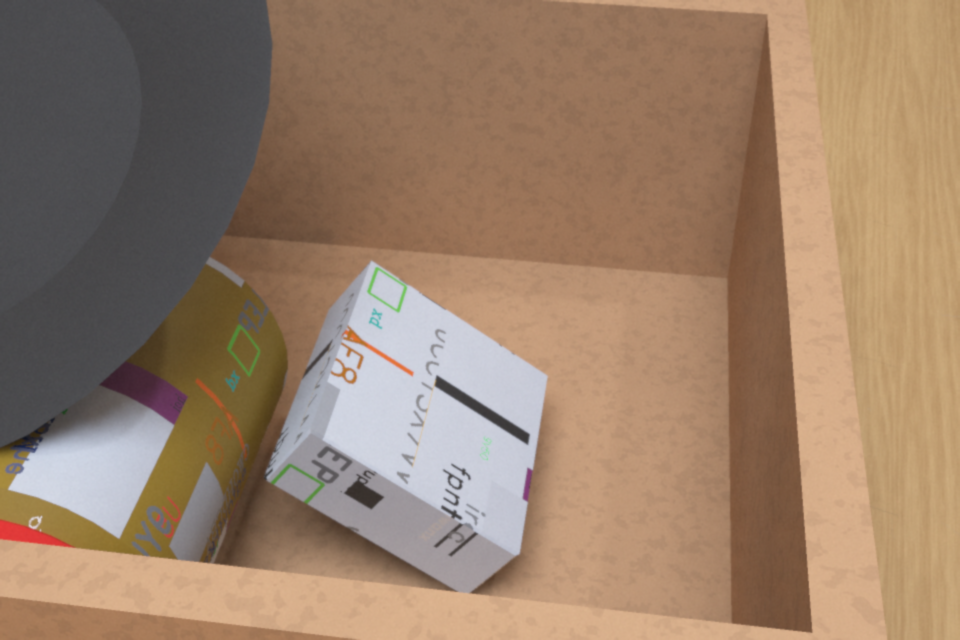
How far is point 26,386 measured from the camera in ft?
1.068

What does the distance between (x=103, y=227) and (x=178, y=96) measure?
42 mm

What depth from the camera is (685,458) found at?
0.441m

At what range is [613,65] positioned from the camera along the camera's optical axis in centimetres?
47.2

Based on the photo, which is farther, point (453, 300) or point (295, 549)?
point (453, 300)

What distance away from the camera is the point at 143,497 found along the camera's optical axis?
32.9 cm

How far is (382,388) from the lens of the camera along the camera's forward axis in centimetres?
38.6

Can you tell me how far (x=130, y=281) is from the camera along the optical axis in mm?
330

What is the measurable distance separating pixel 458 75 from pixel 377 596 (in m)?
0.279

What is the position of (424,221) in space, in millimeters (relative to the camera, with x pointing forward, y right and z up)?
(528, -23, 41)

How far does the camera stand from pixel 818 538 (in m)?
0.258

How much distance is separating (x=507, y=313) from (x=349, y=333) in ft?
0.407

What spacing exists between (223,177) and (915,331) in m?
0.296

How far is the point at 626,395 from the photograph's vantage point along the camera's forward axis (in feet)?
1.532

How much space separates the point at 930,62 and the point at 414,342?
405 millimetres

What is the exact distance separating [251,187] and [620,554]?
228 mm

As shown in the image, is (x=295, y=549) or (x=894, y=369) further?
(x=894, y=369)

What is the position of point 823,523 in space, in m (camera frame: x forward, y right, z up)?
(0.261, 0.071, -0.042)

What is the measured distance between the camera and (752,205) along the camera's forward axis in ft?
1.447

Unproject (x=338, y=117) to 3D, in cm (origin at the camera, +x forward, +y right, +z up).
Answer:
(50.3, -5.6, 8.0)

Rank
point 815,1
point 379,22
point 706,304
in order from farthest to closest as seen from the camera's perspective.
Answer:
point 815,1
point 706,304
point 379,22

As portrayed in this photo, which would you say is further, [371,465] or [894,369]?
[894,369]

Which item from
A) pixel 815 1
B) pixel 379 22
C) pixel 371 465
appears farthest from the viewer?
pixel 815 1
